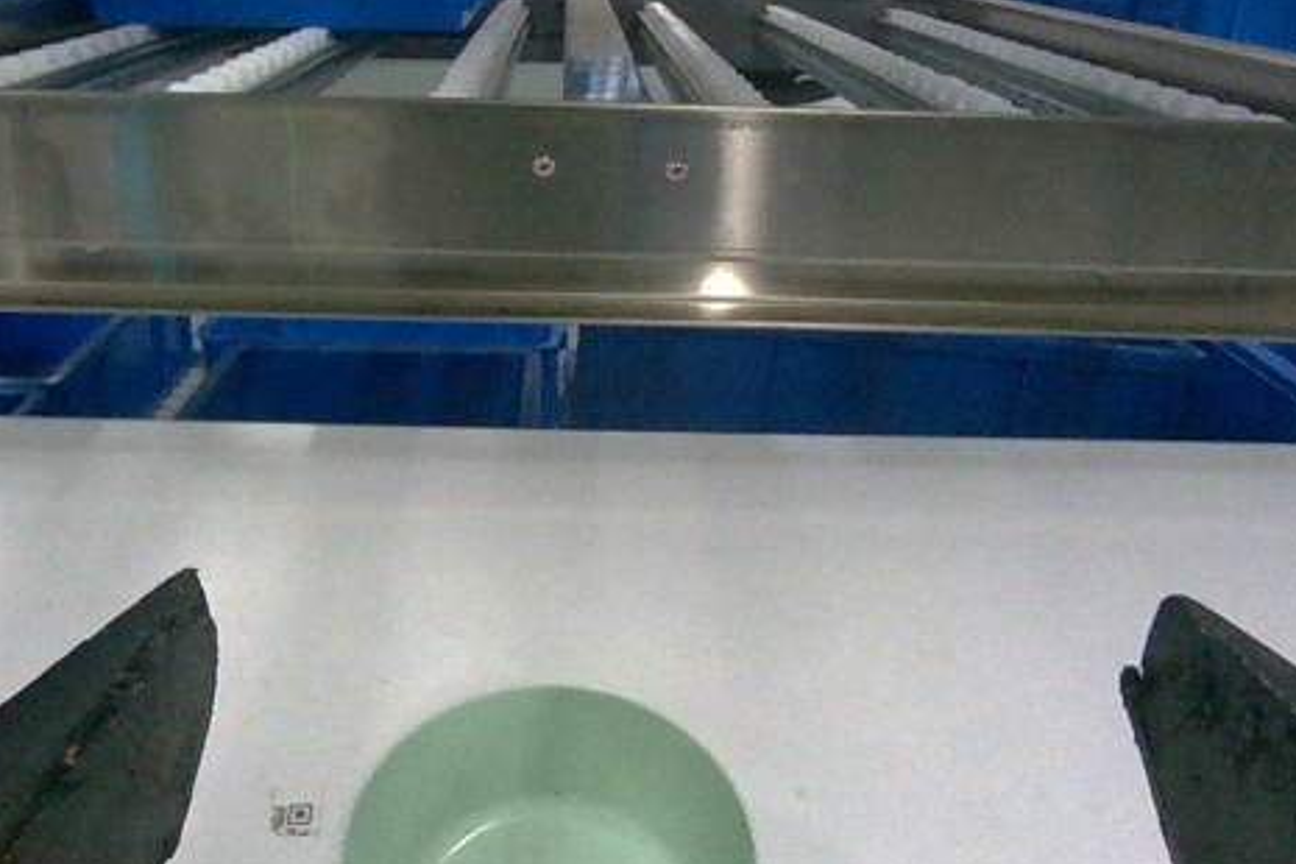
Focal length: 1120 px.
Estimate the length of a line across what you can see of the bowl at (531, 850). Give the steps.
Physical span ≈ 12.0 cm
Edge pixels: (341, 850), (756, 850)
Apparent span = 756 − 341 = 415 px
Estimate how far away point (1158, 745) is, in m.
0.10
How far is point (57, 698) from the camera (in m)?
0.08
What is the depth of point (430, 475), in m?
0.55
